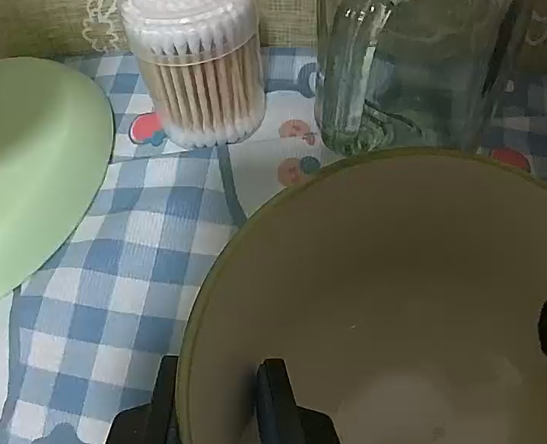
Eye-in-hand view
Prompt: Camera-wise, the spot at 161,96 or the spot at 492,437, which is closer?
Response: The spot at 492,437.

Prompt: In terms of distance to the camera, which is greater: the spot at 104,26 or the spot at 418,47?
Response: The spot at 104,26.

Prompt: What depth would a depth sensor at the camera report for the spot at 115,252? No need to be exact.
Response: 19 cm.

Prompt: What distance separates the spot at 115,49 from the spot at 458,43? No need to be exact.
Response: 21 cm.

Prompt: Range to the spot at 458,43? No need to be exact.
Response: 14 cm.

Prompt: What's the z-distance of the spot at 115,49 from the camera? No need to be exact.
Response: 27 cm.

